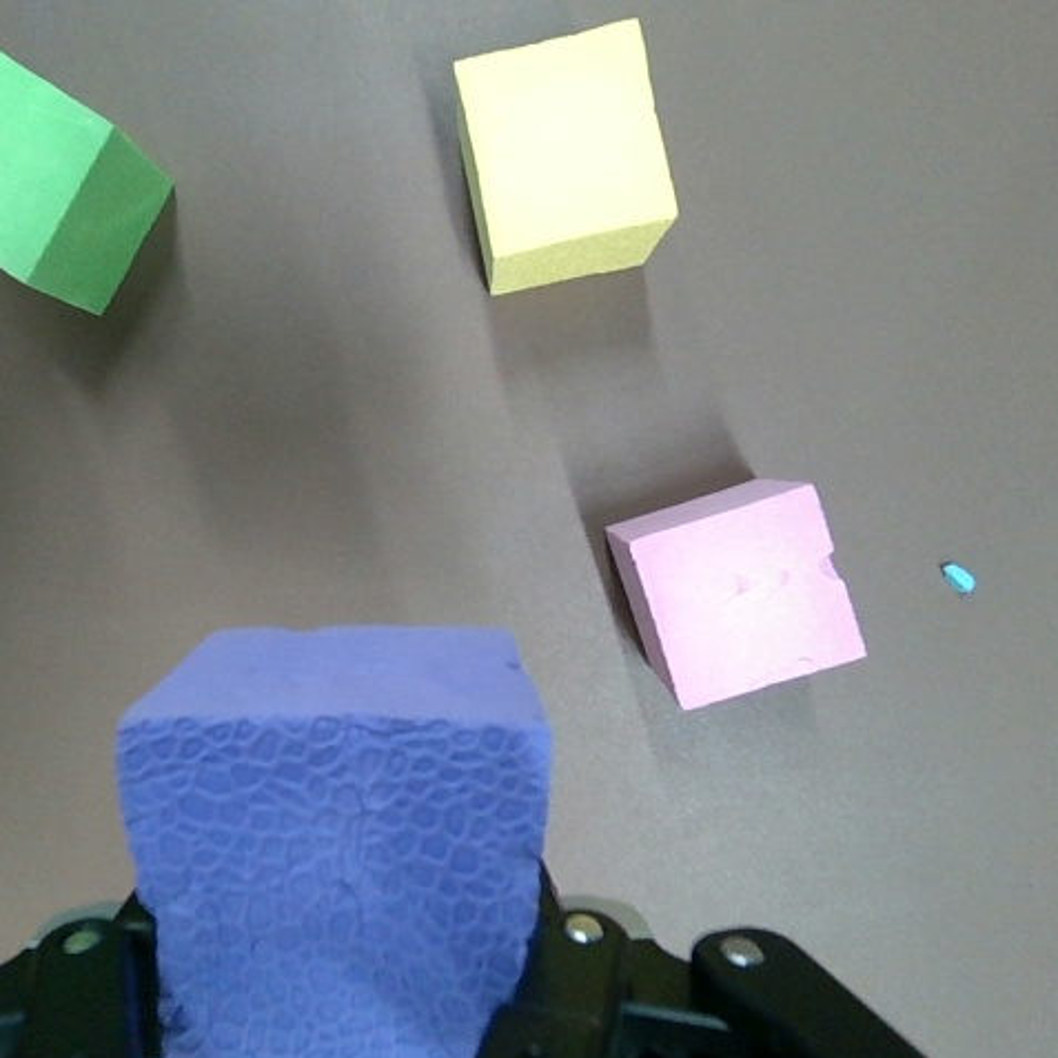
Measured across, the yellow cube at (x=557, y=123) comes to 61 mm.
